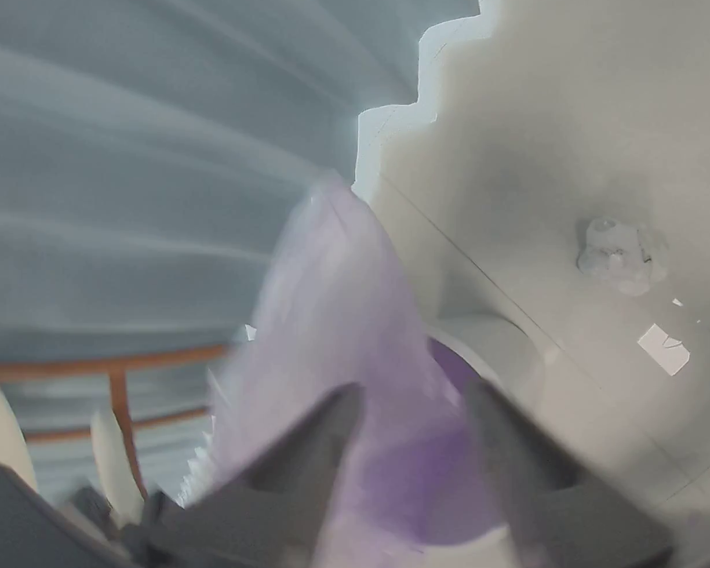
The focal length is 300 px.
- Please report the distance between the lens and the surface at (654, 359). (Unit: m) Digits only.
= 0.255
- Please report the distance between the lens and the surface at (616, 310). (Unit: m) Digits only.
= 0.288
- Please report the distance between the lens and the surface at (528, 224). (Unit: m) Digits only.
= 0.363
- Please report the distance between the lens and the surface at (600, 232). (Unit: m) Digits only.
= 0.251
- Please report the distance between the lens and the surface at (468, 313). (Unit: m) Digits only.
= 0.432
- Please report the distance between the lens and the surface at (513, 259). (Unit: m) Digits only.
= 0.381
